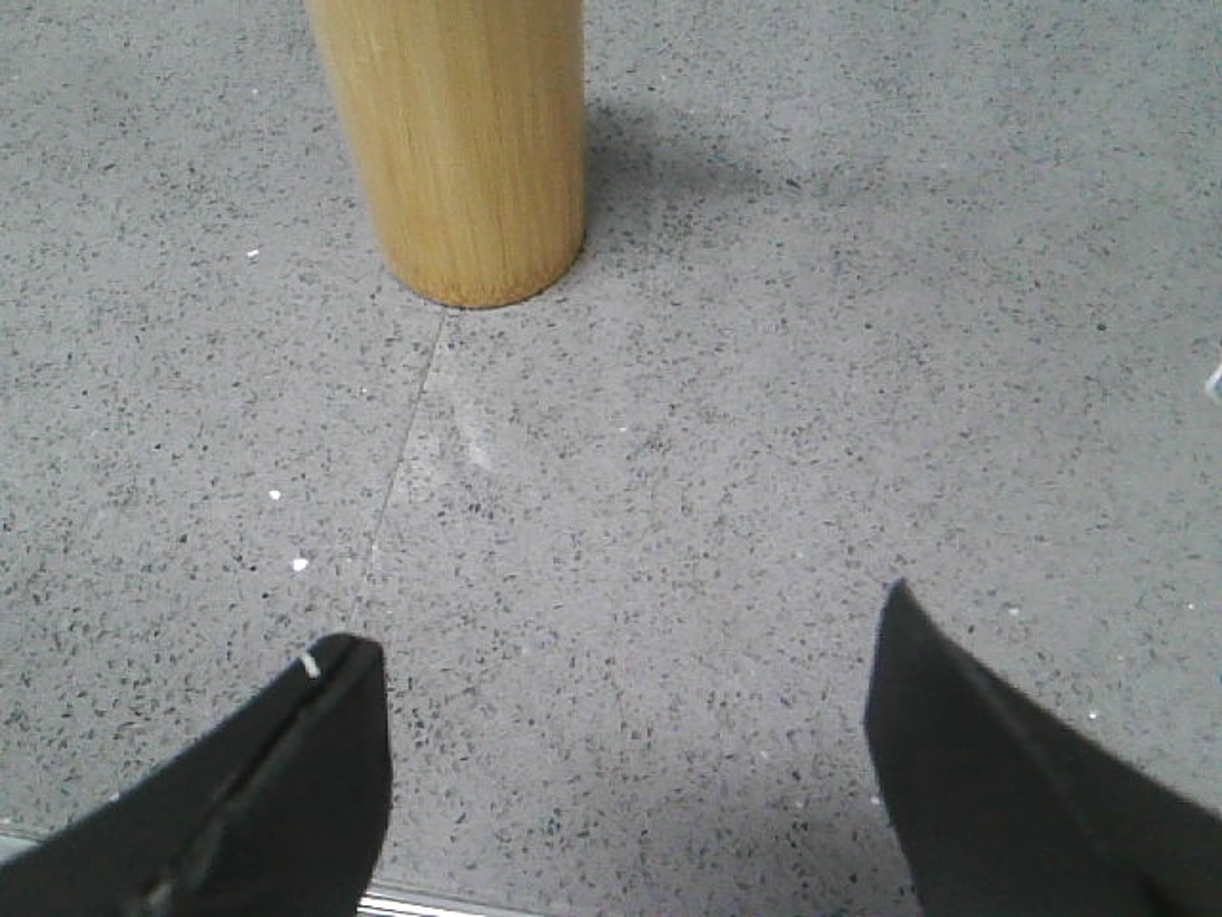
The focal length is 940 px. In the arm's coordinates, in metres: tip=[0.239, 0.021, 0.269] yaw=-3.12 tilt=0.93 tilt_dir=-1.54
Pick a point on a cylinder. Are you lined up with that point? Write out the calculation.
Cylinder: at (461, 94)
Where the gripper would land, going straight down: (643, 882)
Offset right in the image ≈ -0.044 m
Offset up in the image ≈ 0.189 m
Image right, in the arm's axes = (cos(yaw), sin(yaw)) = (cos(-3.12), sin(-3.12)) = (-1.000, -0.022)
Image up, in the arm's axes = (-sin(yaw), cos(yaw)) = (0.022, -1.000)
Move = offset right · image right + offset up · image up = -0.044 · (-1.000, -0.022) + 0.189 · (0.022, -1.000) = (0.048, -0.188) m
Target = tip + move = (0.239, 0.021) + (0.048, -0.188) = (0.287, -0.167) m
Length of the move = √(0.048² + (-0.188)²) = 0.194 m
Lined up (within 0.02 m)? 0.194 ≥ 0.02, so no
